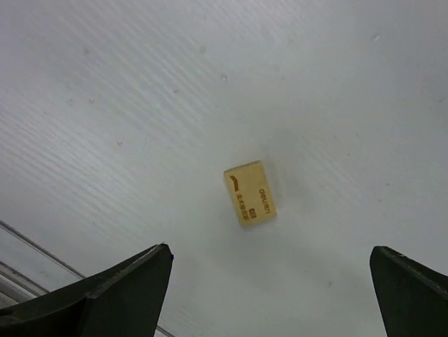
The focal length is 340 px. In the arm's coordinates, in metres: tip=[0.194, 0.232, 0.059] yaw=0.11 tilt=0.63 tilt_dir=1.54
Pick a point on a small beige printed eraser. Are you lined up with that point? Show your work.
Small beige printed eraser: at (246, 180)
Going straight down, the gripper lands at: (262, 223)
Gap right in the image ≈ -0.008 m
Gap up in the image ≈ 0.024 m
Image right, in the arm's axes = (cos(yaw), sin(yaw)) = (cos(0.11), sin(0.11)) = (0.994, 0.110)
Image up, in the arm's axes = (-sin(yaw), cos(yaw)) = (-0.110, 0.994)
Move = gap right × image right + gap up × image up = -0.008 × (0.994, 0.110) + 0.024 × (-0.110, 0.994) = (-0.011, 0.023) m
Goal = tip + move = (0.194, 0.232) + (-0.011, 0.023) = (0.183, 0.255) m
Distance to move = √((-0.011)² + 0.023²) = 0.025 m
Lined up (within 0.02 m)? 0.025 ≥ 0.02, so no
